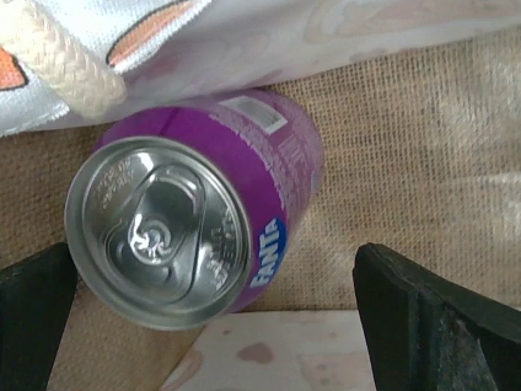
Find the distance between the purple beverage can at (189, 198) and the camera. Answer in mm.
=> Approximately 122 mm.
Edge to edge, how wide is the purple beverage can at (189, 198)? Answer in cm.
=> I'd estimate 5.8 cm.
